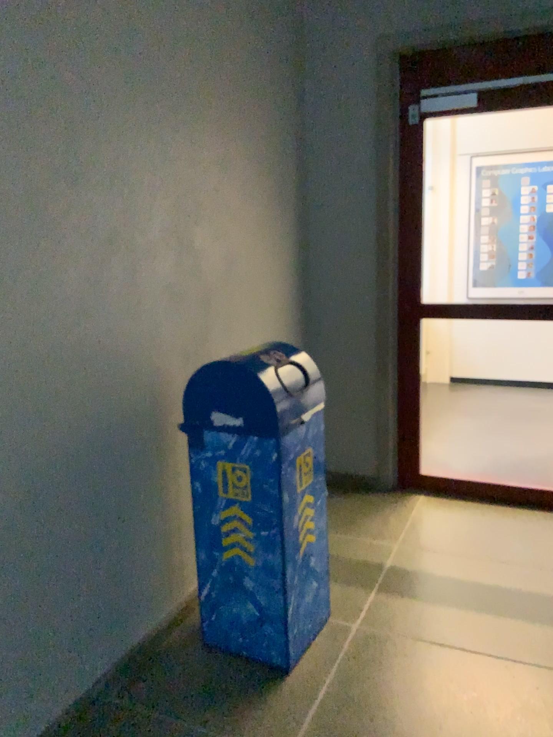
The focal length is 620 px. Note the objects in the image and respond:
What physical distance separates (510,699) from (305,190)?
2599 mm

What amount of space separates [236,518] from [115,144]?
130 centimetres

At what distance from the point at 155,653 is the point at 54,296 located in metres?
1.34

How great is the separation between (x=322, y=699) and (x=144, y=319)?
141 centimetres

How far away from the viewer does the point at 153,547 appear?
7.66ft

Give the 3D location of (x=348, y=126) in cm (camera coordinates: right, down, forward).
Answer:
(40, -126, 335)

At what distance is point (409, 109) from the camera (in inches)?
127

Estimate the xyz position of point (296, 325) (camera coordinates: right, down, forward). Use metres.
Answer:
(0.12, -0.20, 3.52)

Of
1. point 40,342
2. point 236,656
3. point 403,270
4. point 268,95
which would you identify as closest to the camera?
point 40,342

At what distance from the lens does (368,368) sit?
11.7 feet

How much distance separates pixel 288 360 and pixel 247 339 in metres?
0.85

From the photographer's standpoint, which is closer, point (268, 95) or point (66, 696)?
point (66, 696)

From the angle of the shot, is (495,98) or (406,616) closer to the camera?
(406,616)

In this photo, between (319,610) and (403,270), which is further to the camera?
(403,270)

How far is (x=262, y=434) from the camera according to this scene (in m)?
2.02

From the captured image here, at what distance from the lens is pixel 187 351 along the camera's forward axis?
248cm

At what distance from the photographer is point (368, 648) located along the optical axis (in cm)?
224

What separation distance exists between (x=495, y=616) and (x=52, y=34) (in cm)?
250

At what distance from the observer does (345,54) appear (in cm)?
328

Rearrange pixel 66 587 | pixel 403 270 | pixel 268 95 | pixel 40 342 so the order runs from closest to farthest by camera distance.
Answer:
pixel 40 342
pixel 66 587
pixel 268 95
pixel 403 270

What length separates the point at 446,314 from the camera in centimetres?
353

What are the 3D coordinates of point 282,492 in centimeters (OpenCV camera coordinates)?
(2, 43, 202)

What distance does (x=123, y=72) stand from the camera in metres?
2.02
